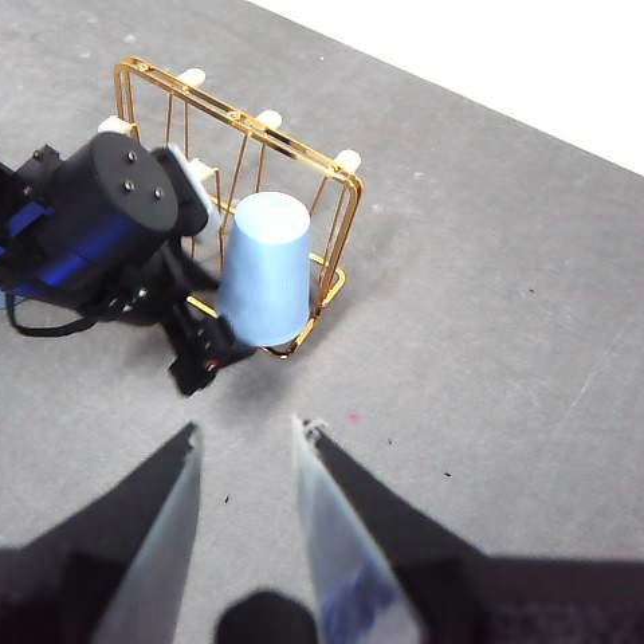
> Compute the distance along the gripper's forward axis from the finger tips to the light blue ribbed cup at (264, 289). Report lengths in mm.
319 mm.
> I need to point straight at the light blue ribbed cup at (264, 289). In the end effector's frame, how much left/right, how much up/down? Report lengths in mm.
5 mm right / 71 mm down.
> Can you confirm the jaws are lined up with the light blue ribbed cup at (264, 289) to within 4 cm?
No.
